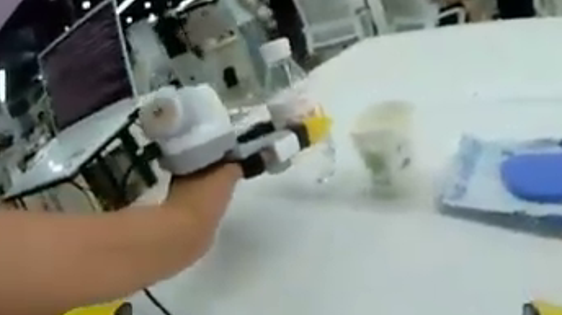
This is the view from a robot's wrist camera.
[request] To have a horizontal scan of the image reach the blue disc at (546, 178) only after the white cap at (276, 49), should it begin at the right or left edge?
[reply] left
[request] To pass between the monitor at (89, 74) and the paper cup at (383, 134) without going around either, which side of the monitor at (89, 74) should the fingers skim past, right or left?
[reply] right
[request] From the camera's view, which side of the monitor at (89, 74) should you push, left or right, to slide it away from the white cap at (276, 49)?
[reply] right
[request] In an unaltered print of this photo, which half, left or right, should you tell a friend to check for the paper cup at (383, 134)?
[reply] right
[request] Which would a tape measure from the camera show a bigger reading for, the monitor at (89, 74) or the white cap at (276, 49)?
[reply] the monitor
